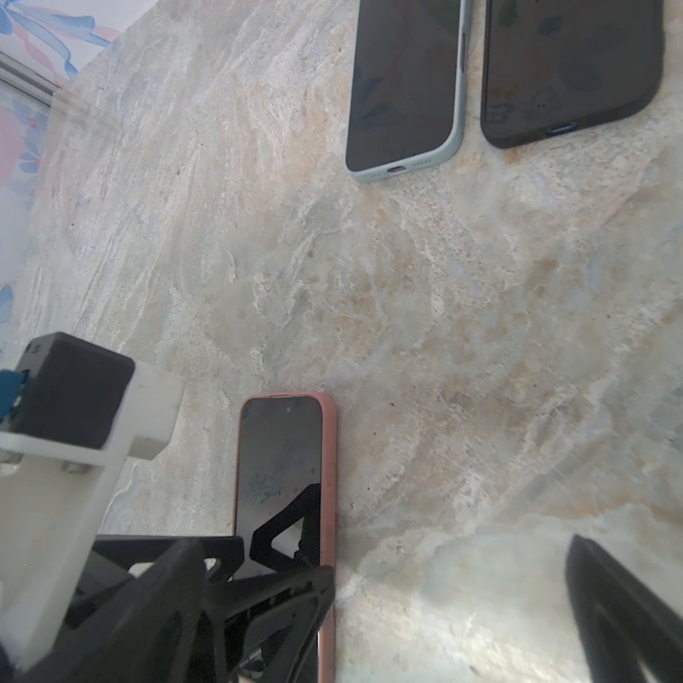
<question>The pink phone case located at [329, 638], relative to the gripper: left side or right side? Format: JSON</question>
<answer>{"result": "left"}</answer>
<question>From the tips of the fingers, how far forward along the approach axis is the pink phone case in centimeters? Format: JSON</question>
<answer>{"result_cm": 5.0}</answer>
